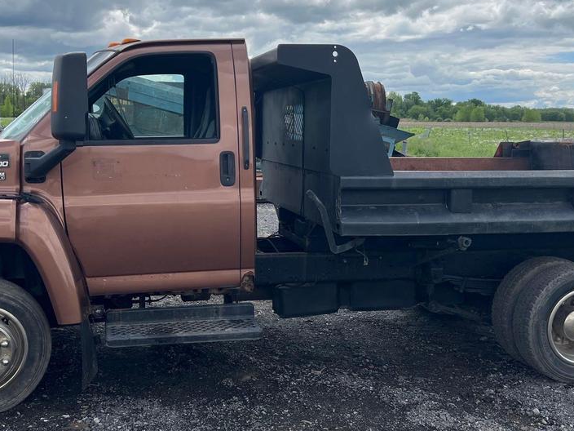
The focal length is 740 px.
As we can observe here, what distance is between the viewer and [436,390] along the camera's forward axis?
526 cm

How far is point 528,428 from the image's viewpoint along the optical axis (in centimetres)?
469

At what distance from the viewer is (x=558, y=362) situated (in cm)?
532

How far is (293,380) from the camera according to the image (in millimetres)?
5336

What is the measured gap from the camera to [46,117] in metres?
4.62

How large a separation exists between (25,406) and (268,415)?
156 centimetres

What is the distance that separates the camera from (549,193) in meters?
5.14

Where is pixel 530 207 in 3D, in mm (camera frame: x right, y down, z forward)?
(1672, -55, 5119)

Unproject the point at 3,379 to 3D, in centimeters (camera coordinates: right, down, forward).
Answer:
(-172, 100, 453)

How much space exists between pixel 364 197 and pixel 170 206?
4.13 feet

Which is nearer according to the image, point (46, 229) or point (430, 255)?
point (46, 229)

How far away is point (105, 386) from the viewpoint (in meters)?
5.16

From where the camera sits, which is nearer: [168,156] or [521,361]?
[168,156]

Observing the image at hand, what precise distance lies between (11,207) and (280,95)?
246 cm

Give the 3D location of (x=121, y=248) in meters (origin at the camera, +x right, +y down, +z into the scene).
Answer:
(-1.06, 0.21, 4.75)

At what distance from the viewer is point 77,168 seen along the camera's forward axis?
4599 millimetres

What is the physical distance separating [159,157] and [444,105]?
33396 millimetres

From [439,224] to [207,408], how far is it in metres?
1.93

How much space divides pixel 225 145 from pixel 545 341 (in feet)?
8.64

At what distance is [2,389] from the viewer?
4.55 m
